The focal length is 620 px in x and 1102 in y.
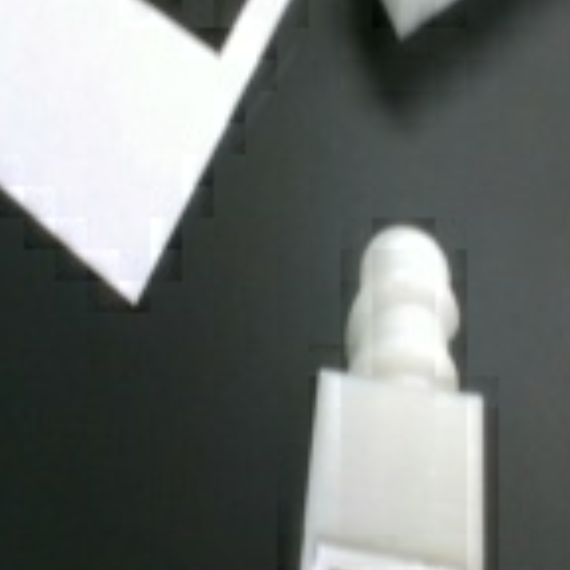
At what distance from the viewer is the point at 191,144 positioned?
0.597 ft

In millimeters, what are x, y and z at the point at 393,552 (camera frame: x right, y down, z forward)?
(18, 25, 102)

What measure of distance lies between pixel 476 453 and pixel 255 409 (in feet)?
0.197

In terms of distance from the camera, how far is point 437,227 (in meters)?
0.163

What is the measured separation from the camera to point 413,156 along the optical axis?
172 mm

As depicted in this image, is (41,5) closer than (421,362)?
No

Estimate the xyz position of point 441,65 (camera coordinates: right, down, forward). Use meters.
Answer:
(0.046, -0.036, 0.182)

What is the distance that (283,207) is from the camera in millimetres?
171

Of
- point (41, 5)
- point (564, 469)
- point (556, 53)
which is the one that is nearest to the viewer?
point (564, 469)

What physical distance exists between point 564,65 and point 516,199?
0.033 m

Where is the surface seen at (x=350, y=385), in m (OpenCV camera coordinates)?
(0.012, 0.010, 0.114)

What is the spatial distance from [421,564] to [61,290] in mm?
109

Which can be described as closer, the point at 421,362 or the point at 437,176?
the point at 421,362

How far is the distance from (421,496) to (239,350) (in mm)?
64

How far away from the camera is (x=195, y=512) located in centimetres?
14.3

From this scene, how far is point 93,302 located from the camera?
16.7cm

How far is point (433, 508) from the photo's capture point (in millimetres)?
104

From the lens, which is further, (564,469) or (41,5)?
(41,5)

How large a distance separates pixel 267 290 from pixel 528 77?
0.084 m

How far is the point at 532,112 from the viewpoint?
0.172 m

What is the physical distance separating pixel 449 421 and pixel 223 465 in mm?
58

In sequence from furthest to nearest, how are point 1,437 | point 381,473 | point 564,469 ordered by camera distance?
point 1,437
point 564,469
point 381,473

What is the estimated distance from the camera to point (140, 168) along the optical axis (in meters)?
0.181
